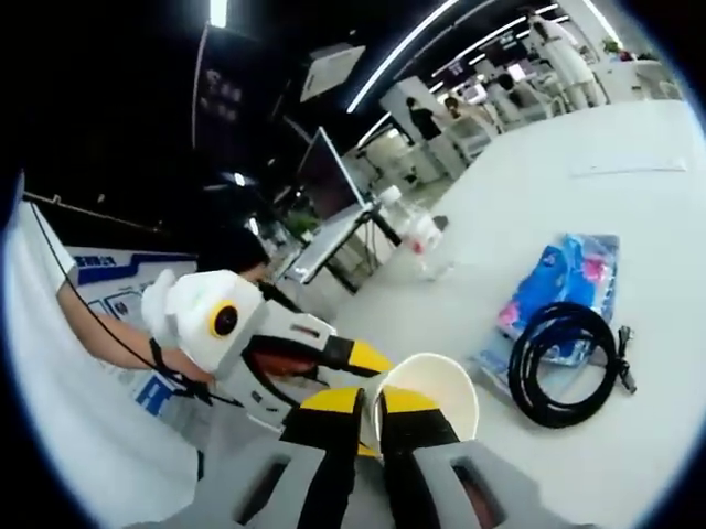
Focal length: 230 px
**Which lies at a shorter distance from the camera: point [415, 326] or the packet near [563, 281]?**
The packet near [563, 281], I think.

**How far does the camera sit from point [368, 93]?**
It's 373.7 centimeters away.

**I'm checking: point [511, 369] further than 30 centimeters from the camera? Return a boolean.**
False

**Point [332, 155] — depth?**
Roughly 52.3 centimeters from the viewpoint.

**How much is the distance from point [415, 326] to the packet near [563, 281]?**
roughly 22.9 centimeters

